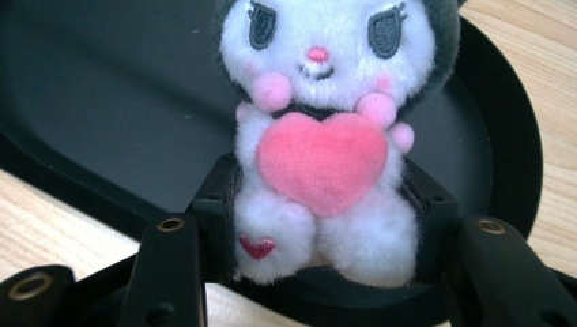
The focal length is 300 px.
In this picture, how far from the camera is the point at (x=494, y=83), in inches? Roughly is fine. Tell me briefly.
About 6in from the camera.

how far away is the point at (x=244, y=285) from the camera in this shot
Report lengths in inches. Roughly is fine. Tell me briefly.
Roughly 5in.

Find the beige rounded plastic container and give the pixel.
I can't find the beige rounded plastic container in this picture.

The point at (x=150, y=157) further away than the small white plush toy at (x=320, y=149)?
yes

At which pixel can you see the black oval tray, and how far away, in inches?
(x=102, y=102), 6in

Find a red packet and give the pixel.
I don't see any red packet in this image.

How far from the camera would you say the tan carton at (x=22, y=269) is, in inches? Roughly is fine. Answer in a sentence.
I can't answer that: there isn't a tan carton in the photo.

